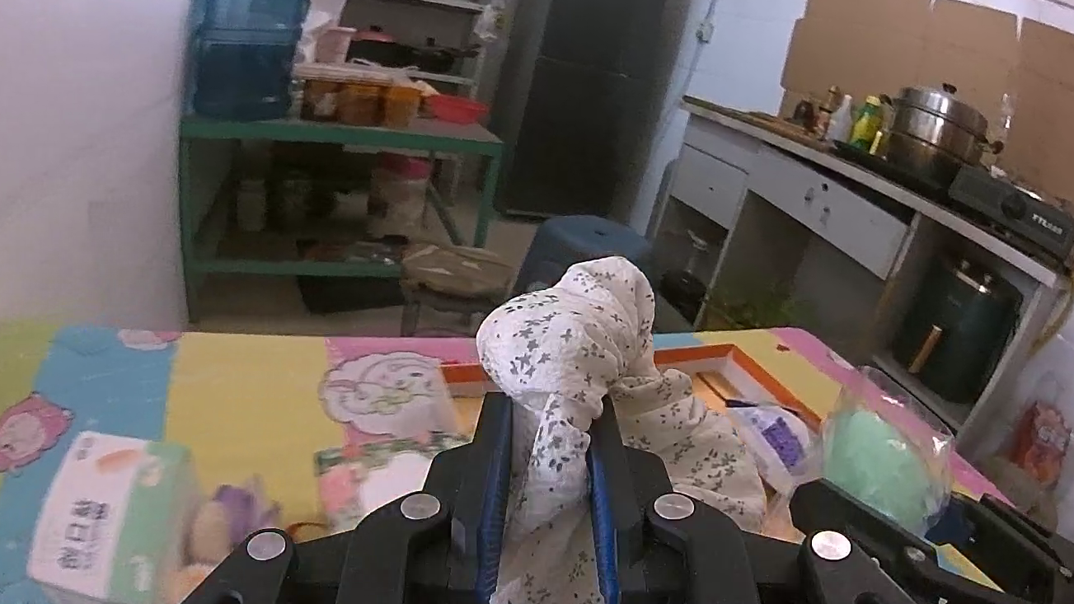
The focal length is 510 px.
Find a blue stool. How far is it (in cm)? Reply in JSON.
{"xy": [563, 241], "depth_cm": 122.3}
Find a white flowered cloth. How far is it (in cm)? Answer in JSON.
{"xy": [577, 342], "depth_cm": 10.7}
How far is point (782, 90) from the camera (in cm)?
178.8
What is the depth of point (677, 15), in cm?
233.9
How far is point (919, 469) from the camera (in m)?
0.132
